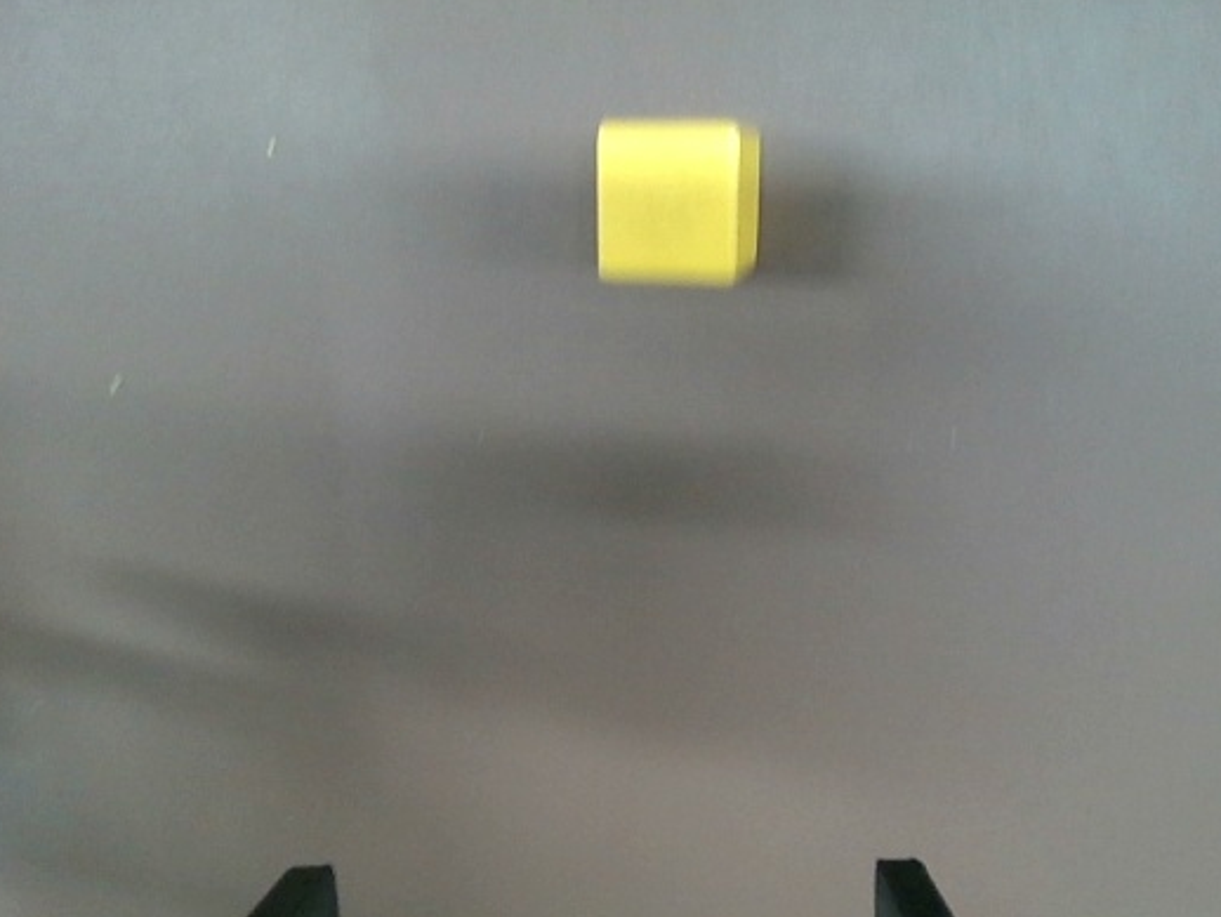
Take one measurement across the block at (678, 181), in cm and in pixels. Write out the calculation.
True span ~ 5.5 cm
Opposite edges: (678, 119), (678, 286)
Apparent span = 286 - 119 = 167 px
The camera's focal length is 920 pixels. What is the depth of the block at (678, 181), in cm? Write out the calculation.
Distance = focal length * true span / apparent span = 920 * 5.5 / 167 = 30.3 cm
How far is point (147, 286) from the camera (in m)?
0.429
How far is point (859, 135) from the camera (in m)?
0.331
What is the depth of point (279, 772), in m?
0.531
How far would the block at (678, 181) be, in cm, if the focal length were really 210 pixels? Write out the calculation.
Distance = focal length * true span / apparent span = 210 * 5.5 / 167 = 6.9 cm
